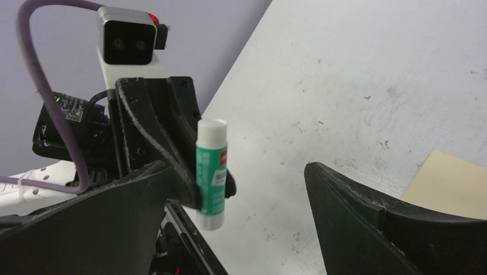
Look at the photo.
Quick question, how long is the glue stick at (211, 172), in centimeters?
7.3 cm.

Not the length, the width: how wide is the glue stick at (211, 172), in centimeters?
1.9 cm.

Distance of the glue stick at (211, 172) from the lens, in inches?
6.1 in.

